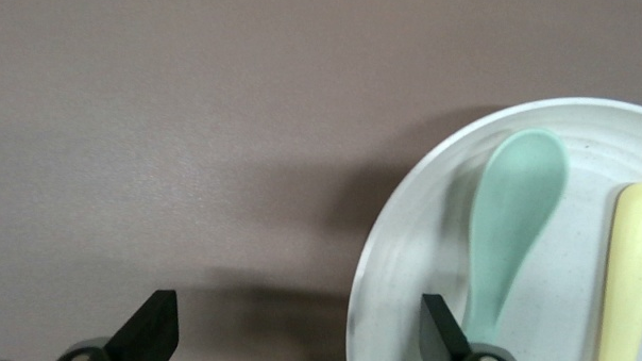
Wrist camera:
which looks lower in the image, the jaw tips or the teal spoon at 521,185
The jaw tips are lower in the image.
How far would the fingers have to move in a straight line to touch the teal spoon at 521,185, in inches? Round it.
My estimate: 4in.
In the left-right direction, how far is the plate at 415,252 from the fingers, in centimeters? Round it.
5cm to the right, more or less.
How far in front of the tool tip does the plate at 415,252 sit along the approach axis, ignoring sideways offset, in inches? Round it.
About 1in, forward only.
